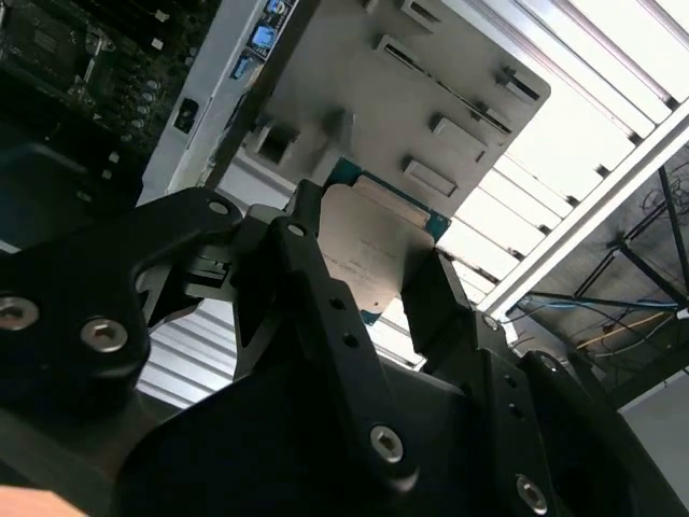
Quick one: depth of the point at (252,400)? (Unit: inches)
about 2.7 inches
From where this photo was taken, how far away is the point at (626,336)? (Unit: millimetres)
about 1588 millimetres
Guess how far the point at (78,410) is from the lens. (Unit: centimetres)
about 5.6 centimetres
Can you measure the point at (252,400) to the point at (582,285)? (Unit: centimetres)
about 152.5 centimetres
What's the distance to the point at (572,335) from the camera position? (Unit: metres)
about 1.589 metres
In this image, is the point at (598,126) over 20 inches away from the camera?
no
